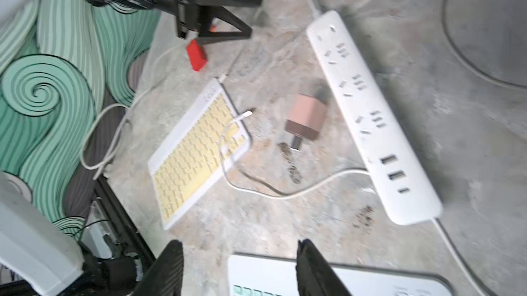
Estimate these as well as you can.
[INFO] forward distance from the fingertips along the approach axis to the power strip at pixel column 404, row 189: 9.7 centimeters
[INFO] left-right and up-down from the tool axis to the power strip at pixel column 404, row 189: right: 14.4 centimeters and down: 5.6 centimeters
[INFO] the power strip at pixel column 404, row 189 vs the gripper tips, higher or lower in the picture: higher
